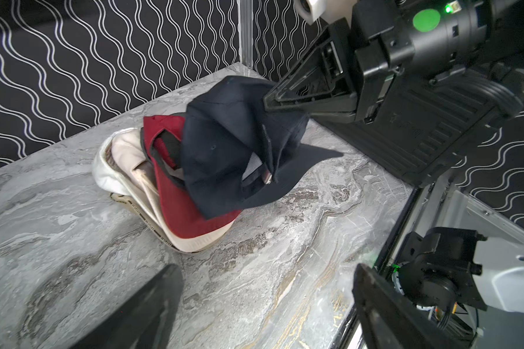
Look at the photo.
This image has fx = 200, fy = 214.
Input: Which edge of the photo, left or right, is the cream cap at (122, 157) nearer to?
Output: left
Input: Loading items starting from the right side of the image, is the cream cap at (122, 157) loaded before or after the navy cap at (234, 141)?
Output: after
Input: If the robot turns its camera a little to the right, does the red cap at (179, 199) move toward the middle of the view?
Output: no
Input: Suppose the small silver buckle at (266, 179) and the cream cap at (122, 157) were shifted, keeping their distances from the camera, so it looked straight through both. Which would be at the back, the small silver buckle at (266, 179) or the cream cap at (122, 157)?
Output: the cream cap
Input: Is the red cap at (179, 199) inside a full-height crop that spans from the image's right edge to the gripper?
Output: no
